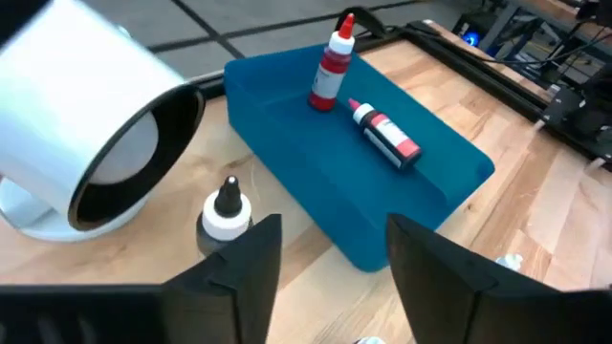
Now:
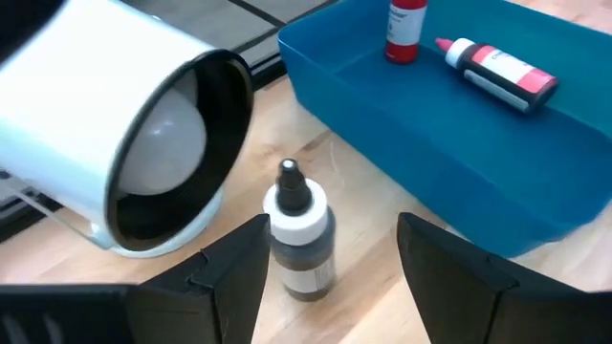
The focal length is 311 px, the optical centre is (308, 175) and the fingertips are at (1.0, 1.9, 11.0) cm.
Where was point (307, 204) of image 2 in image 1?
[237, 211]
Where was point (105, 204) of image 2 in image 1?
[77, 189]
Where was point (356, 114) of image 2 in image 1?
[278, 147]
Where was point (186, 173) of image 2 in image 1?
[133, 172]
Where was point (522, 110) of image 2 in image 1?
[398, 166]
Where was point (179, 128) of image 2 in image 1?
[141, 137]
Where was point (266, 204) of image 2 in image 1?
[206, 205]
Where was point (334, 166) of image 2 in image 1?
[252, 184]
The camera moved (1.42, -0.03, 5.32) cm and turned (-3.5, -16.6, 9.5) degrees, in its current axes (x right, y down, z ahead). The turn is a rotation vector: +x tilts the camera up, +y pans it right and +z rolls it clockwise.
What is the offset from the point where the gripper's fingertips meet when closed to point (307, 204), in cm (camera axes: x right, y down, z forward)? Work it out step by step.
Match in image 1: (237, 211)
Lens distortion: small
Without the rotation = (237, 211) rotated by (3.5, 16.6, -9.5) degrees = (333, 195)
Parallax in x = 333 - 307 = 26 px
Pixels from centre = 333 - 308 = 25 px
Depth = (focal length * move right - pixels from centre * move ahead) / parallax = (311 * 1.42 - 25 * 5.32) / 26 = (441.62 - 133) / 26 = 308.62 / 26 = 11.9 cm
Right of the camera = (x - centre x) * depth / focal length = (307 - 308) * 11.9 / 311 = 0.0 cm
Down from the camera = (y - centre y) * depth / focal length = (204 - 175) * 11.9 / 311 = 1.1 cm
From the fingertips = (right, down, depth) - fingertips = (0.0, 1.1, 11.9) - (1.0, 1.9, 11.0) = (-1.0, -0.8, 0.9) cm
Between the fingers? maybe
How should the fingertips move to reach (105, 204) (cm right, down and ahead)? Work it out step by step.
Match in image 1: (77, 189)
Lens distortion: small
Without the rotation = (77, 189) rotated by (3.5, 16.6, -9.5) degrees = (198, 195)
Parallax in x = 198 - 105 = 93 px
Pixels from centre = 198 - 308 = -110 px
Depth = (focal length * move right - pixels from centre * move ahead) / parallax = (311 * 1.42 - (-110) * 5.32) / 93 = (441.62 - (-585.2)) / 93 = 1026.82 / 93 = 11.0 cm
Right of the camera = (x - centre x) * depth / focal length = (105 - 308) * 11.0 / 311 = -7.2 cm
Down from the camera = (y - centre y) * depth / focal length = (204 - 175) * 11.0 / 311 = 1.0 cm
From the fingertips = (right, down, depth) - fingertips = (-7.2, 1.0, 11.0) - (1.0, 1.9, 11.0) = (-8.2, -0.9, 0.0) cm
Between the fingers? no
